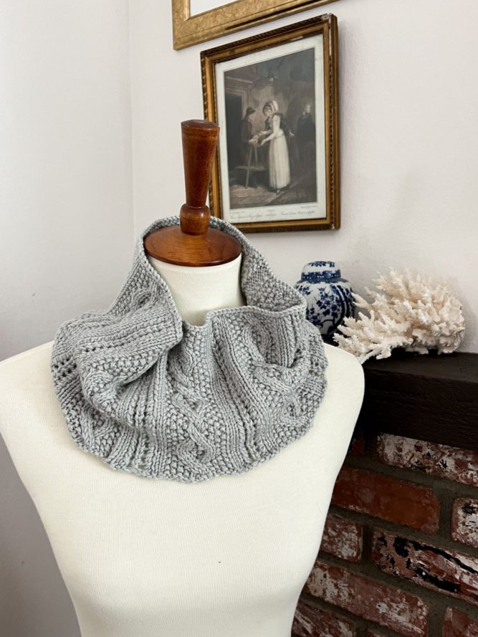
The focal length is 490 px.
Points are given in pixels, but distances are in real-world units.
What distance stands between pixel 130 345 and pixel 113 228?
759 millimetres

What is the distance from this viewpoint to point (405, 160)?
85 cm

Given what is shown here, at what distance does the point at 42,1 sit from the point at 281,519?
1097 millimetres

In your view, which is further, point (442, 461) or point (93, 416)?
point (442, 461)

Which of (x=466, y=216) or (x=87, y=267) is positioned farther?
(x=87, y=267)

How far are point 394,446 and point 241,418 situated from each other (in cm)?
39

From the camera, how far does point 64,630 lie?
111cm

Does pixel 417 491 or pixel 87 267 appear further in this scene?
pixel 87 267

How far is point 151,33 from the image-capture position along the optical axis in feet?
3.98

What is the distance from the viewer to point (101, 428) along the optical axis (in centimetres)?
53

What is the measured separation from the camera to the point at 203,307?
0.60 meters

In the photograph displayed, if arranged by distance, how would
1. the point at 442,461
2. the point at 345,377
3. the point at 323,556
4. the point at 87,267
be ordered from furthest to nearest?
the point at 87,267 > the point at 323,556 > the point at 442,461 > the point at 345,377

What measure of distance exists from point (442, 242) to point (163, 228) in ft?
1.58

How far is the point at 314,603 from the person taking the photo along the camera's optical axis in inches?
36.6

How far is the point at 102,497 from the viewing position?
0.50 meters

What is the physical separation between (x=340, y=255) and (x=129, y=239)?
59 centimetres

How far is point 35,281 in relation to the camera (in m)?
1.05

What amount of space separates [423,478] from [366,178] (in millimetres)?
532

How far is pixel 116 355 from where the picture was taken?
530 millimetres

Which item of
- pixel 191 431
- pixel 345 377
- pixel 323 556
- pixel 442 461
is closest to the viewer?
pixel 191 431

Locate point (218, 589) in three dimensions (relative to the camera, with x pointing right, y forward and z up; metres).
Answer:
(-0.02, 0.49, -0.27)

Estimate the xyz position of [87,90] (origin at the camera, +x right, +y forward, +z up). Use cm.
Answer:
(-35, 114, 52)

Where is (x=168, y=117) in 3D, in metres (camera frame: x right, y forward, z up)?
(-0.17, 1.21, 0.49)
